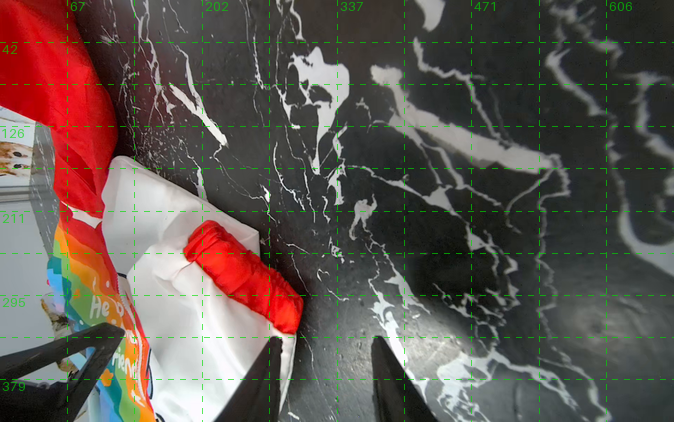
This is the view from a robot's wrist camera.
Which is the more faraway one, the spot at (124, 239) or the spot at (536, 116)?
the spot at (124, 239)
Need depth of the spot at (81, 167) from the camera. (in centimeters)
27.3 cm
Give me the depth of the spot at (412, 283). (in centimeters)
10.7 cm
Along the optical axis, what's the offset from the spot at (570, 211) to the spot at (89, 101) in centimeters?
15.0 cm
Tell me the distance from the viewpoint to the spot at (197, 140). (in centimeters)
17.9 cm
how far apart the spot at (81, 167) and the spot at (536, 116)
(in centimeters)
40.5 cm
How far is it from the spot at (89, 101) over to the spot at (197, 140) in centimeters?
14.6 cm
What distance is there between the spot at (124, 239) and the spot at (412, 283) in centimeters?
24.7 cm
